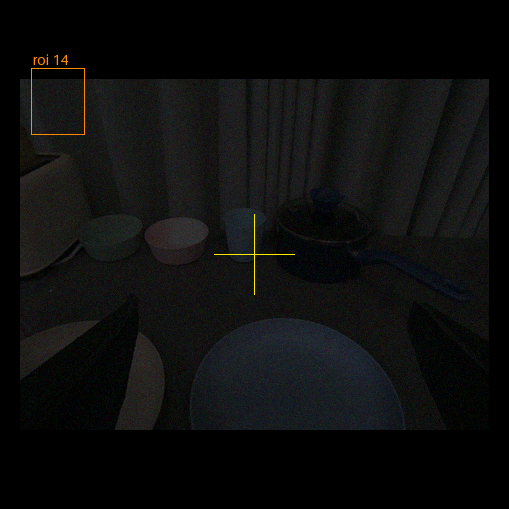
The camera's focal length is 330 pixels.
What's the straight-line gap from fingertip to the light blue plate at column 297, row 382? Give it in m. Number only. 0.325
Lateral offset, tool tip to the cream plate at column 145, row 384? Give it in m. left: 0.117
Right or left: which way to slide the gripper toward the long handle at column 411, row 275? right
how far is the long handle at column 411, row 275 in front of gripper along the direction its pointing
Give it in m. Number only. 0.283
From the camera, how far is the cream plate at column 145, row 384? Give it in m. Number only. 0.359
